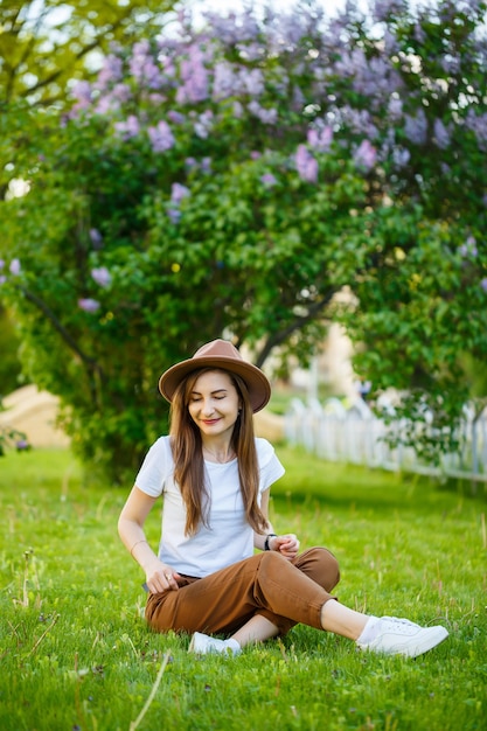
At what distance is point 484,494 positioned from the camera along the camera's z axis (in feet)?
31.4

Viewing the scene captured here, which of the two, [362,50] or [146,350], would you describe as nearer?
[362,50]

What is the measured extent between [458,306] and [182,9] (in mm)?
3352

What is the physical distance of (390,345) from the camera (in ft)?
24.5

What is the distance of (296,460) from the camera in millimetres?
14766

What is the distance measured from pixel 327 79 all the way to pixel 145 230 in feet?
6.93

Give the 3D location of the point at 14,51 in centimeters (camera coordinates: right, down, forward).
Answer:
(-290, -397, 1298)

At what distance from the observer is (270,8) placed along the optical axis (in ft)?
26.0

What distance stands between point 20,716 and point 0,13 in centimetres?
1155

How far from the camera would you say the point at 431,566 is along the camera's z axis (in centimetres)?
546

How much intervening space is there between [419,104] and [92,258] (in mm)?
2770

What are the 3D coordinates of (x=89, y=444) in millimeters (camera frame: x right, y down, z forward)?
(-1403, 718, 9336)

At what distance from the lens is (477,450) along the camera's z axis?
9.67 metres

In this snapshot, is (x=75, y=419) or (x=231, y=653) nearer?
(x=231, y=653)

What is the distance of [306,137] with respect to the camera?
822cm

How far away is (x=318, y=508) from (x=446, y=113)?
10.2 feet

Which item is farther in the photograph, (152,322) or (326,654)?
(152,322)

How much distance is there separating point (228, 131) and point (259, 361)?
189cm

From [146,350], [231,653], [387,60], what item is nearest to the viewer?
[231,653]

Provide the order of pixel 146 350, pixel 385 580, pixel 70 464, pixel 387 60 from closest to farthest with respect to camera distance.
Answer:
pixel 385 580 → pixel 387 60 → pixel 146 350 → pixel 70 464

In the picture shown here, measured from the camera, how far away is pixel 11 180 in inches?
344

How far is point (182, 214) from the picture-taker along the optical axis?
7.88 m

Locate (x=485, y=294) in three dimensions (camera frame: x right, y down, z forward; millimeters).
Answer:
(1766, -516, 7492)
